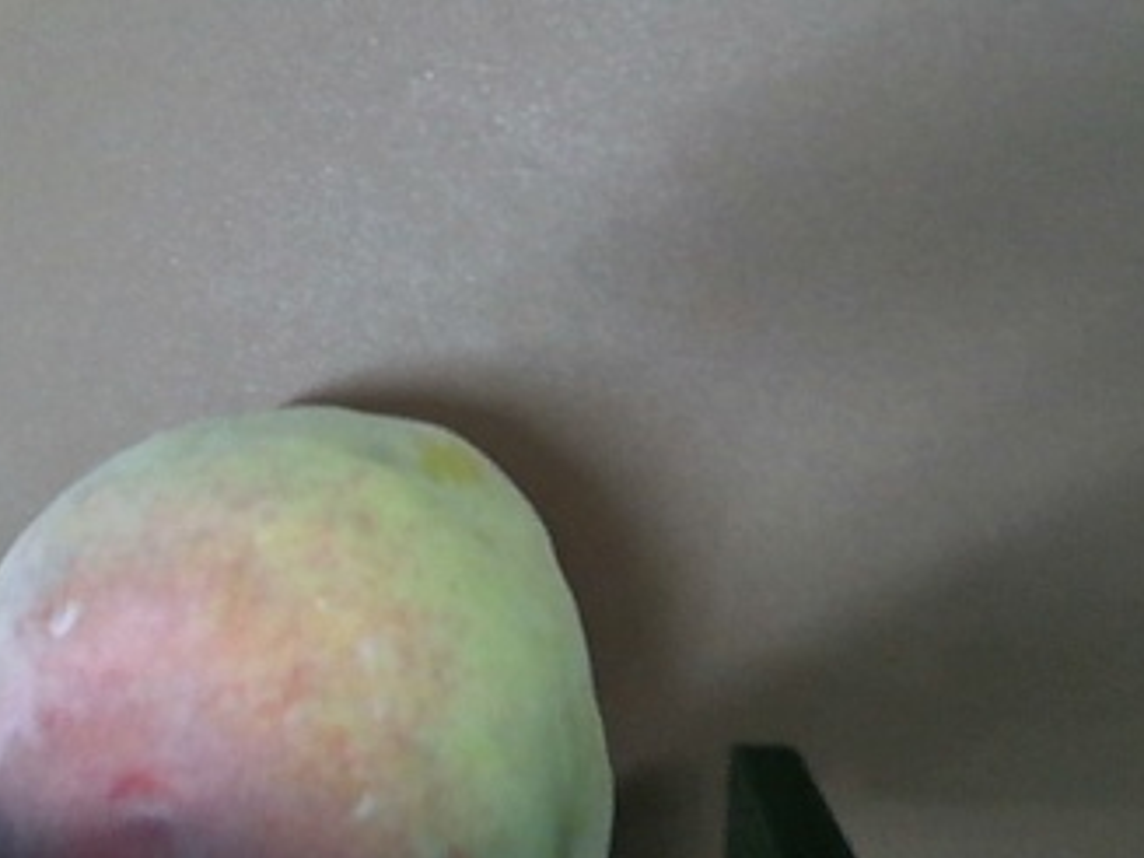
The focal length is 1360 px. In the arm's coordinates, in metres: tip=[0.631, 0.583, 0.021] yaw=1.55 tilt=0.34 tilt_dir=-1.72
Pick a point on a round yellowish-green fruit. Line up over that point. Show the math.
Round yellowish-green fruit: at (281, 775)
Where the gripper would land: (353, 775)
Error right in the image ~ 0.008 m, after correcting for the viewing angle (in raw pixels, the point is left of the landing spot)
Error up in the image ~ 0.015 m
Image right, in the arm's axes = (cos(yaw), sin(yaw)) = (cos(1.55), sin(1.55)) = (0.021, 1.000)
Image up, in the arm's axes = (-sin(yaw), cos(yaw)) = (-1.000, 0.021)
Move = error right * image right + error up * image up = 0.008 * (0.021, 1.000) + 0.015 * (-1.000, 0.021) = (-0.015, 0.008) m
Target = tip + move = (0.631, 0.583) + (-0.015, 0.008) = (0.616, 0.591) m
Distance to move = sqrt((-0.015)**2 + 0.008**2) = 0.017 m
Lined up to begin with (within 0.02 m)? 0.017 < 0.02, so yes
